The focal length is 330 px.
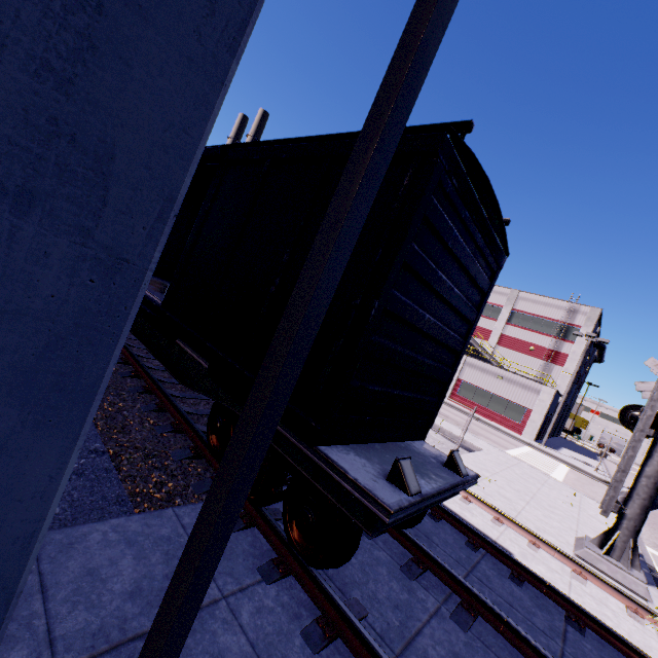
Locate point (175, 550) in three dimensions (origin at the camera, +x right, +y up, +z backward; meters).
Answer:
(-1.54, -2.22, -3.30)

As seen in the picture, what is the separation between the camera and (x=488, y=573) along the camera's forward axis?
17.3 feet

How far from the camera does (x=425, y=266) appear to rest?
12.3ft

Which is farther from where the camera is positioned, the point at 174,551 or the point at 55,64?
the point at 174,551

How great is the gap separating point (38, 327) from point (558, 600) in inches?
295

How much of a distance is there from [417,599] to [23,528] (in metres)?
4.19

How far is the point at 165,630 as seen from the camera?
2031 mm

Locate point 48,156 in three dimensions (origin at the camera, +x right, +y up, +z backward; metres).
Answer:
(-1.22, 0.75, -1.43)

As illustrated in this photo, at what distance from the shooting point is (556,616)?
4.91 metres

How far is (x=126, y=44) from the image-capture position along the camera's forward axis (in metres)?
1.49

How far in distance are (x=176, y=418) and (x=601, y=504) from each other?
33.0 ft

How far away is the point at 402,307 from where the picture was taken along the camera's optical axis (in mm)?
3682

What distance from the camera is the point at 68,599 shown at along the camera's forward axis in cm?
250

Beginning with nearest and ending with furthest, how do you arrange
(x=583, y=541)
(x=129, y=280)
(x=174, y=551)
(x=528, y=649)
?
(x=129, y=280) → (x=174, y=551) → (x=528, y=649) → (x=583, y=541)

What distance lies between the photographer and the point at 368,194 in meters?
2.01

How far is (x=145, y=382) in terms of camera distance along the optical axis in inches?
266

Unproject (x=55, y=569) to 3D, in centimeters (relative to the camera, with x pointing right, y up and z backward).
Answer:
(-222, -195, -267)

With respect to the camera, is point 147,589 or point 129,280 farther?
point 147,589

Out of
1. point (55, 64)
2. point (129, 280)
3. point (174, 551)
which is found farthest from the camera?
point (174, 551)

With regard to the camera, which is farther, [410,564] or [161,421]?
[161,421]

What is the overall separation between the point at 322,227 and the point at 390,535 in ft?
16.2

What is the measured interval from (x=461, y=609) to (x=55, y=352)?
5.18 meters

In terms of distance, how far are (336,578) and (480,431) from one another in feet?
73.0
